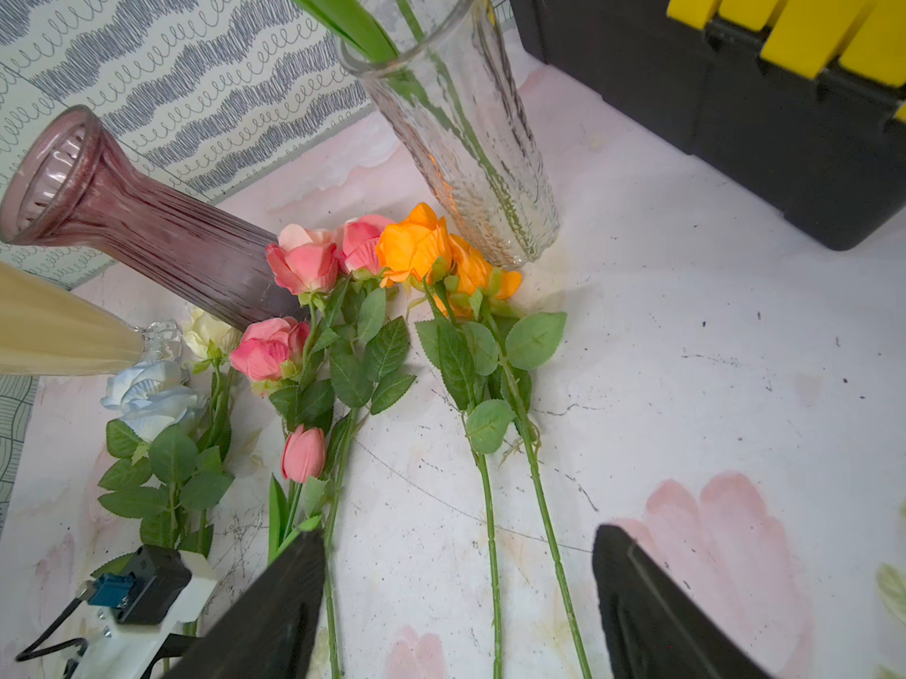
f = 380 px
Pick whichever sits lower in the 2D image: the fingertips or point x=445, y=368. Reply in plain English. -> In the 2D image, the fingertips appear lower than point x=445, y=368.
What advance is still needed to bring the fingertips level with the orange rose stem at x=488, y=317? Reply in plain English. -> 20.3 cm or so.
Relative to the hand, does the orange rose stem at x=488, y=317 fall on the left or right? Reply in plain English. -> Hmm, right.
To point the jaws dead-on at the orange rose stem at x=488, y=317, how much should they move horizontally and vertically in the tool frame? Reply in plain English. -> Move 2.3 cm to the right and 3.3 cm down.
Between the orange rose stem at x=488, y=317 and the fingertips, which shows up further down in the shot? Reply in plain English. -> In the shot, the fingertips appear further down.
